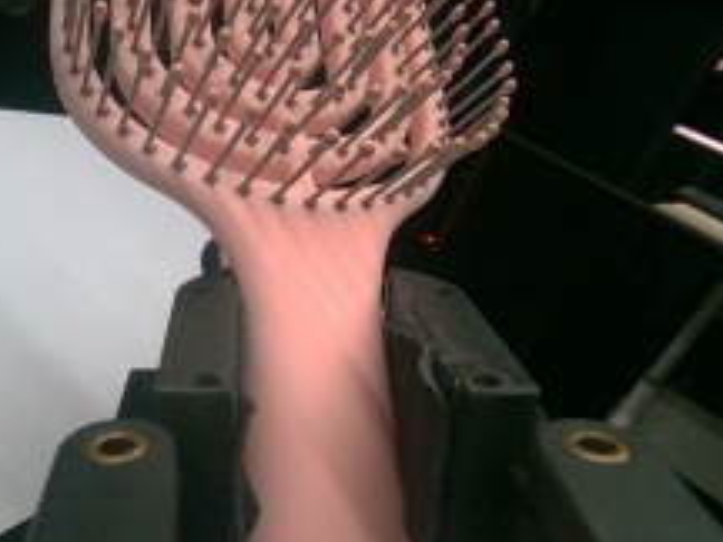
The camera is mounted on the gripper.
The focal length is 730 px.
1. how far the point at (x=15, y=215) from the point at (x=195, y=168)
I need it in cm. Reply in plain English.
The distance separating the point at (x=15, y=215) and the point at (x=195, y=168) is roughly 35.7 centimetres.
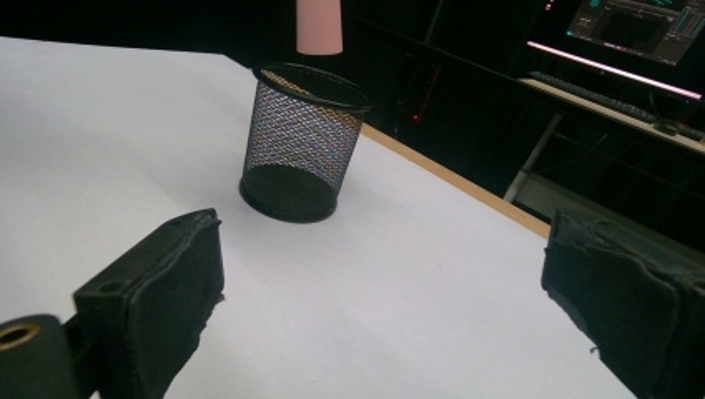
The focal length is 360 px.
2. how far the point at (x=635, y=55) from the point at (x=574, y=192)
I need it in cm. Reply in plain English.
The distance separating the point at (x=635, y=55) and the point at (x=574, y=192) is roughly 53.7 centimetres.
